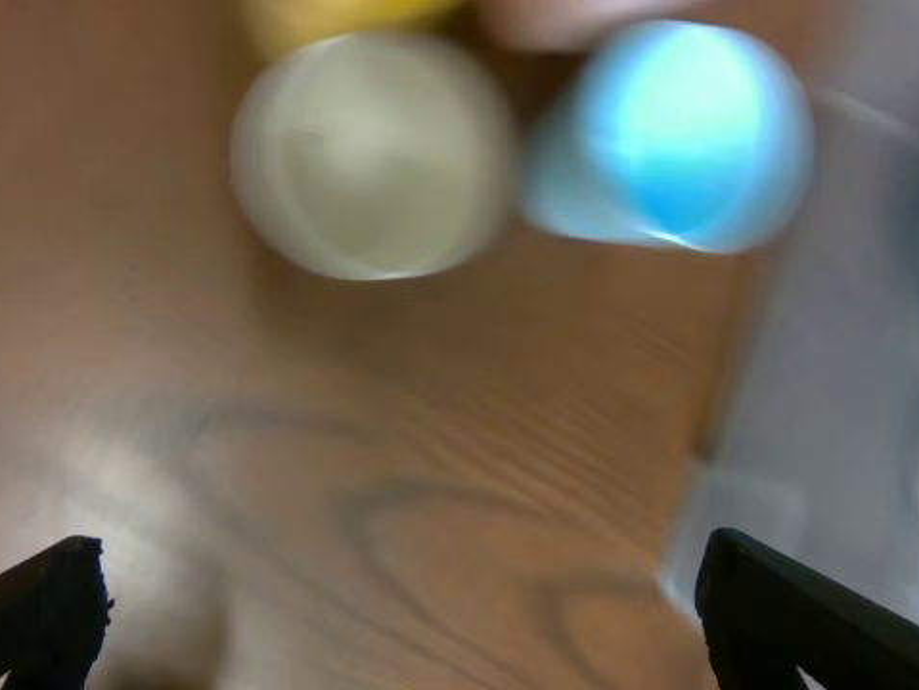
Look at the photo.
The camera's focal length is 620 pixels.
Determine the lateral and vertical displacement of the end effector required to align it with the blue cup at <669, 133> in the gripper's frame. Measure in millimetres. -> right by 100 mm, up by 43 mm
How far ahead, along the approach direction, is the pale cup at <370, 156> from the gripper fingers (millimetres)? -> about 213 mm
Report fingertip-to-container at <895, 384> range. Measure in millimetres. -> about 384 mm
